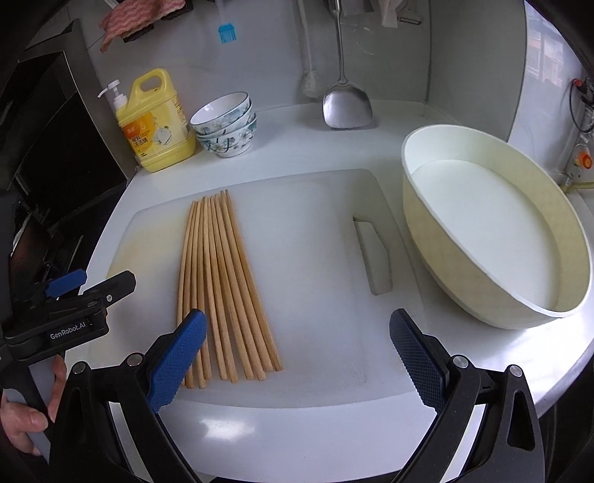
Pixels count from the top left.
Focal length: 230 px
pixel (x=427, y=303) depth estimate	7.1 inches.
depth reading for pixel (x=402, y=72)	13.6 inches.
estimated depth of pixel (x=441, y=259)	6.2 inches.
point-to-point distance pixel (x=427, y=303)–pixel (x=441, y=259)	1.9 inches.
